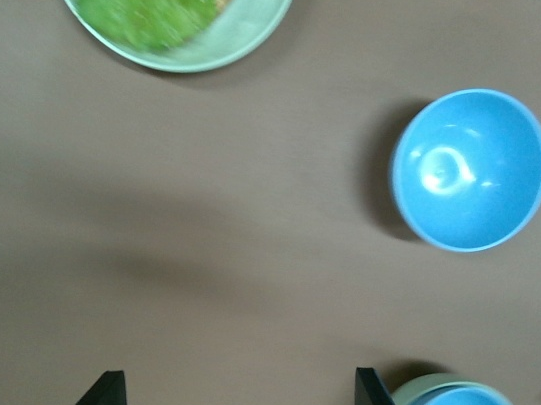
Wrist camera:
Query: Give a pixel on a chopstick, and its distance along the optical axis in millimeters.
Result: Not in this picture
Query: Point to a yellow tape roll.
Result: Not in view
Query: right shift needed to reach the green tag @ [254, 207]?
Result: Not found
